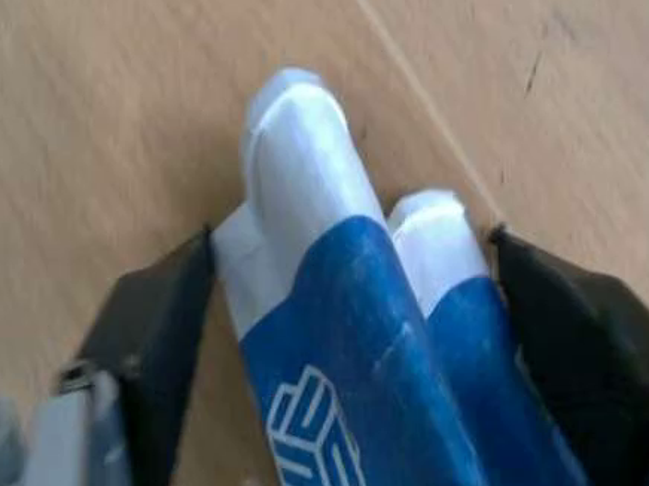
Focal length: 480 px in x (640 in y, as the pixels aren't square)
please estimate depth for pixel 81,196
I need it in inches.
Depth: 5.0 in.
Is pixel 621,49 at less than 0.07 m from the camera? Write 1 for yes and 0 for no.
0
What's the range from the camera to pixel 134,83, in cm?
Estimated at 13.4 cm.
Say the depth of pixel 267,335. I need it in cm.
Approximately 12.1 cm.
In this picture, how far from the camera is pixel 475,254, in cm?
Roughly 12.8 cm from the viewpoint.
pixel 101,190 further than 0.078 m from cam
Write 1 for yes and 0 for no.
1
